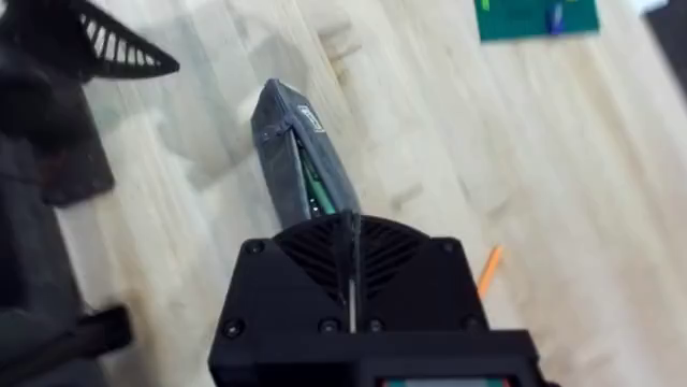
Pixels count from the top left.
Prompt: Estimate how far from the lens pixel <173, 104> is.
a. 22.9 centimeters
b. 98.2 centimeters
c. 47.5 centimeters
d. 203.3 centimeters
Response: c. 47.5 centimeters

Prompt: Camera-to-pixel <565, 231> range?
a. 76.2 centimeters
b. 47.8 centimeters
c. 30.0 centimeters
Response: b. 47.8 centimeters

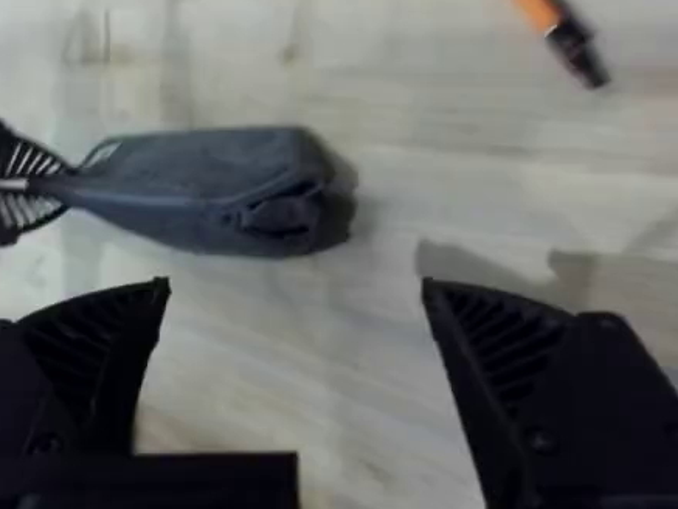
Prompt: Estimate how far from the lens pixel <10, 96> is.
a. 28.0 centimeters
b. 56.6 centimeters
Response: b. 56.6 centimeters

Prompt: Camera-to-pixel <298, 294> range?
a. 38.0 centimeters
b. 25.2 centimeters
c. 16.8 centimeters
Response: a. 38.0 centimeters

